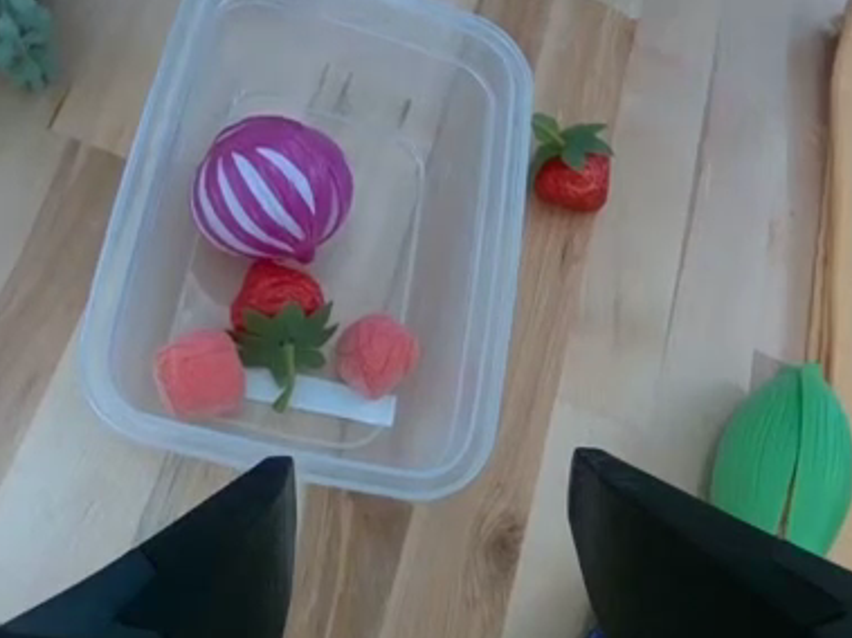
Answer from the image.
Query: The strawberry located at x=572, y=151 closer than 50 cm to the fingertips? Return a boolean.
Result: True
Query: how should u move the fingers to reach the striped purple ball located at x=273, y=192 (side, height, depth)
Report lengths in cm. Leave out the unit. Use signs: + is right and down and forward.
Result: -3.8, -2.7, 13.0
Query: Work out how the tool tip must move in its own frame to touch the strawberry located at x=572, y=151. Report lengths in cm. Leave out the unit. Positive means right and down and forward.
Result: 7.2, -3.4, 20.3
